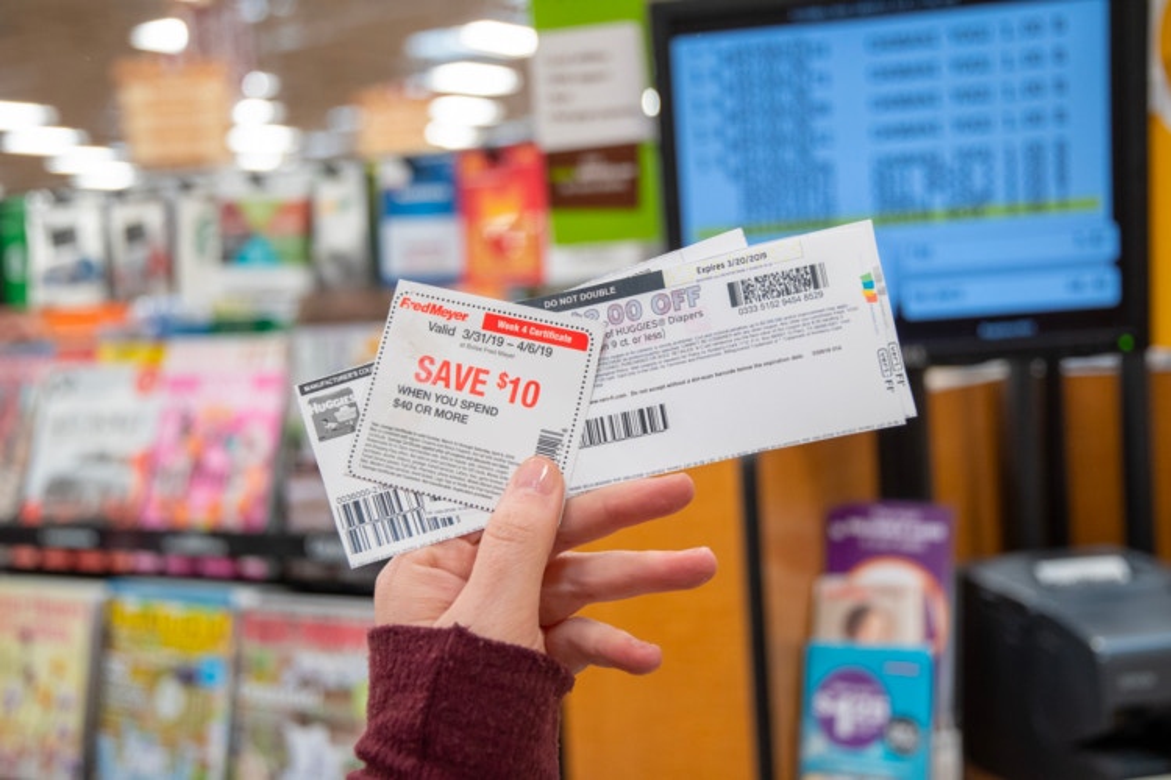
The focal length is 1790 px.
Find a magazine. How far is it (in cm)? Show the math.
Location: (219, 432)
Endpoints: (199, 529), (238, 334)
Apparent size = √((238 - 199)² + (529 - 334)²) = 199 px
Physical size ≈ 24.0 cm
Depth = focal length × physical size / apparent size = 1790 × 24.0 / 199 = 215.9 cm
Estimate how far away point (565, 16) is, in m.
1.889
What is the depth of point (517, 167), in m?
2.691
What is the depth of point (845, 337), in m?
1.019
